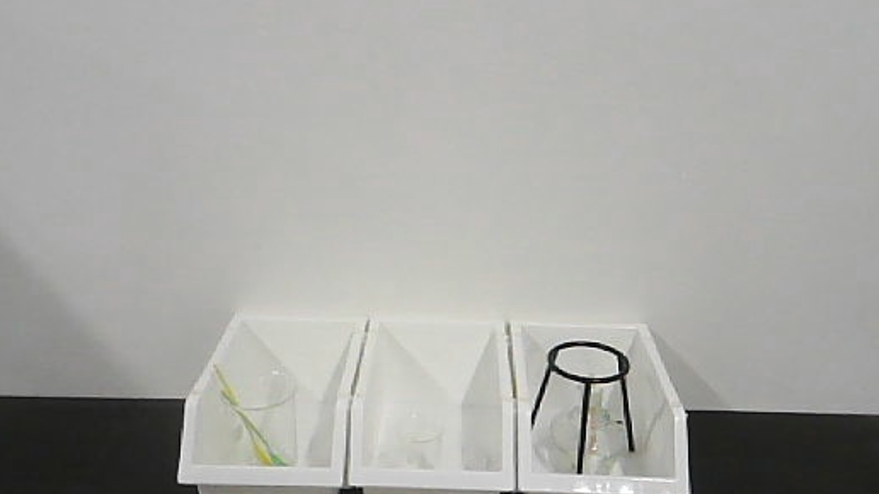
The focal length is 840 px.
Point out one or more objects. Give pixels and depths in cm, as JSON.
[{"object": "clear glass flask", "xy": [605, 430], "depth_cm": 86.1}, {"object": "black metal tripod stand", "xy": [624, 360], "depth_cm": 93.8}, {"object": "small clear glass beaker", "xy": [419, 435], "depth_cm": 92.6}]
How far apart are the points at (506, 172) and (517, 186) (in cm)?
1.9
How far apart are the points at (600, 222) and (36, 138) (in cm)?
61.1
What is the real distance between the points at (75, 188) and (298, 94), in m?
0.274
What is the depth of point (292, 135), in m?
0.879
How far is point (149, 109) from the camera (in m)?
0.878
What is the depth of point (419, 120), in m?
0.868
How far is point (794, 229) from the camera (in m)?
0.906
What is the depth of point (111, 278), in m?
0.959
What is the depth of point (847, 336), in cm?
94.8
